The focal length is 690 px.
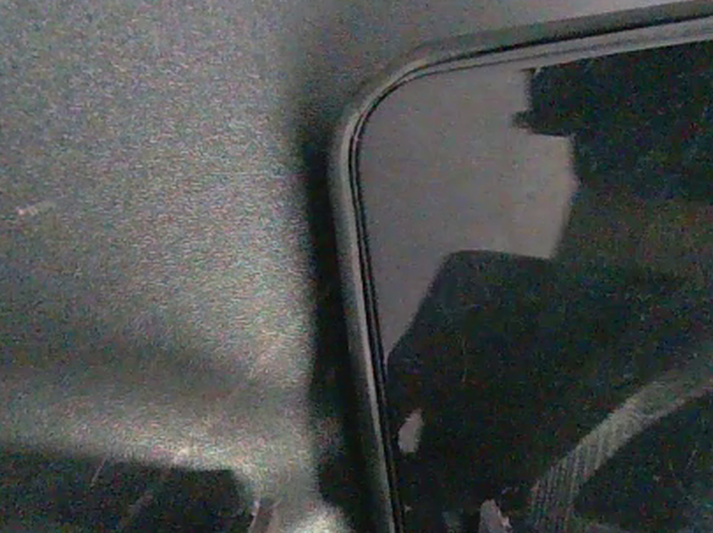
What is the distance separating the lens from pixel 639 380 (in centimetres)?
9.8

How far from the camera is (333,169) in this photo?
0.095m

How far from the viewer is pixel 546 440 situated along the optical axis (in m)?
0.100

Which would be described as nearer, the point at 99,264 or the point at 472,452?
the point at 99,264

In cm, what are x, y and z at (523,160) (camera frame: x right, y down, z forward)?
(2.2, -1.4, 9.2)

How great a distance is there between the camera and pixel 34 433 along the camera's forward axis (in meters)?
0.077

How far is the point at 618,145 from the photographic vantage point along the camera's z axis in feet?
0.298

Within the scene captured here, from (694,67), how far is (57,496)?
0.094 meters

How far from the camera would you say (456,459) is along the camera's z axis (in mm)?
101

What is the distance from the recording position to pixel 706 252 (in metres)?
0.094

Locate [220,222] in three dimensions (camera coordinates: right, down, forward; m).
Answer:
(-0.017, -0.006, 0.090)

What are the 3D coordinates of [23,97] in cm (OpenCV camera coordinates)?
(-3.5, -1.8, 7.5)

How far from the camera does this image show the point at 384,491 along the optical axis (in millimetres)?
102

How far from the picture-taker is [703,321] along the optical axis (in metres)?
0.096

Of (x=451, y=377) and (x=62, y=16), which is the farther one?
(x=451, y=377)

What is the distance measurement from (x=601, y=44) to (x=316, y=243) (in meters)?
0.046

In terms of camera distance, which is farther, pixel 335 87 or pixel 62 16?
pixel 335 87

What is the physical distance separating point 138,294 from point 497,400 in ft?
0.170

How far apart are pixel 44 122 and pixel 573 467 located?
84mm
